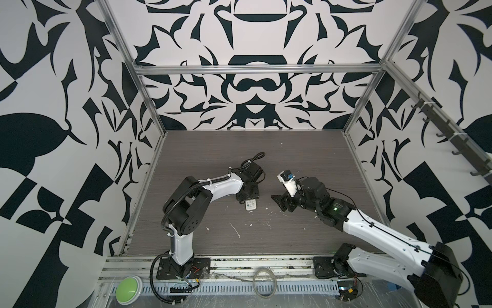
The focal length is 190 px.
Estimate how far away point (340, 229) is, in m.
0.567
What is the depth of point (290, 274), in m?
0.743
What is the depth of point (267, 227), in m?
0.856
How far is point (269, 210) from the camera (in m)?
0.908
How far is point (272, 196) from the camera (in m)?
0.759
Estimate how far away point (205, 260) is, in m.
0.766
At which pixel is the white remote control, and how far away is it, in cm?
(250, 205), 89.7 cm
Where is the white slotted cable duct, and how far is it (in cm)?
(205, 289), 71.3 cm
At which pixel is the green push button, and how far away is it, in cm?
(129, 289), 71.5 cm
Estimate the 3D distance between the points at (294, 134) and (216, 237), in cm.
76.4
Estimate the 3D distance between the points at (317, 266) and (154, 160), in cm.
98.4
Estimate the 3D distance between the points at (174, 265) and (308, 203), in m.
0.488
